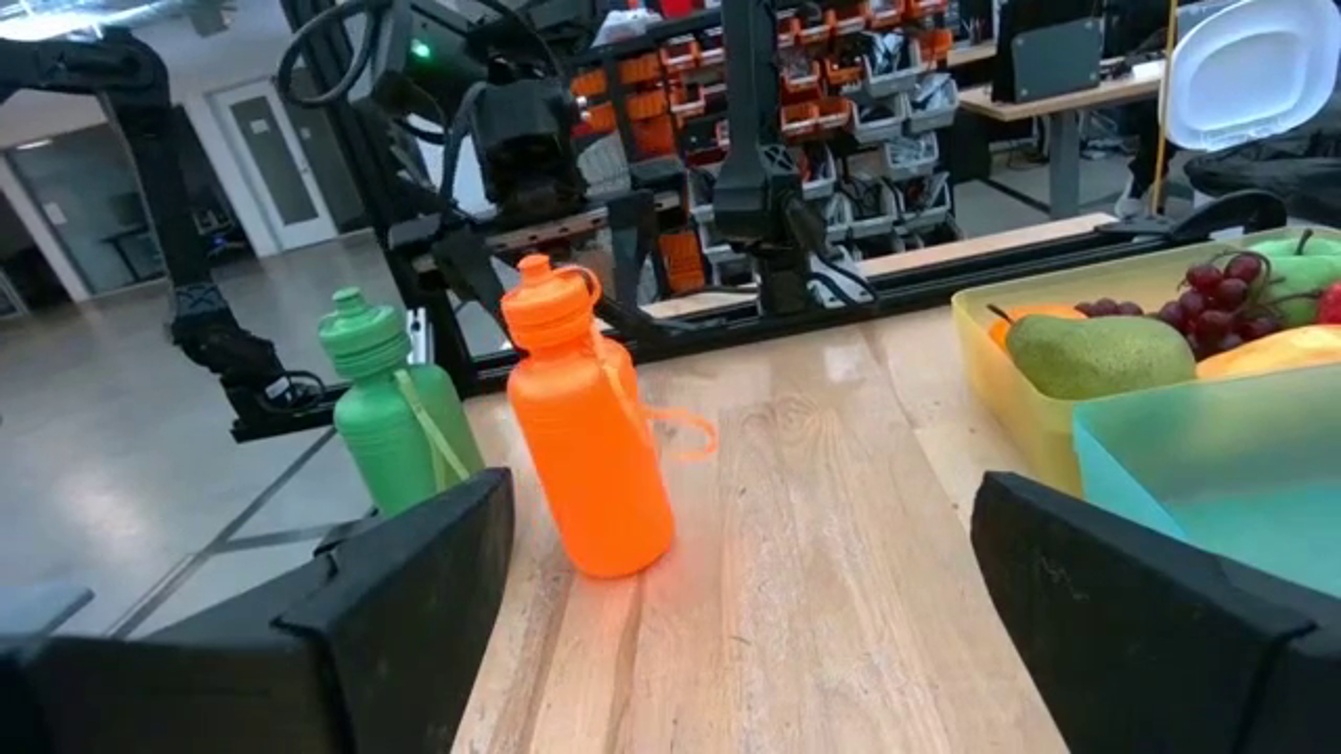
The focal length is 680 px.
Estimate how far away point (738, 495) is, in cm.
46.3
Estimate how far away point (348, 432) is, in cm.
39.8
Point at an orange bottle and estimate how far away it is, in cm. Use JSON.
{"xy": [575, 380], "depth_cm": 35.4}
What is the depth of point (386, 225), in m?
0.65
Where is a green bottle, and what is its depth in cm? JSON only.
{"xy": [403, 426], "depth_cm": 40.0}
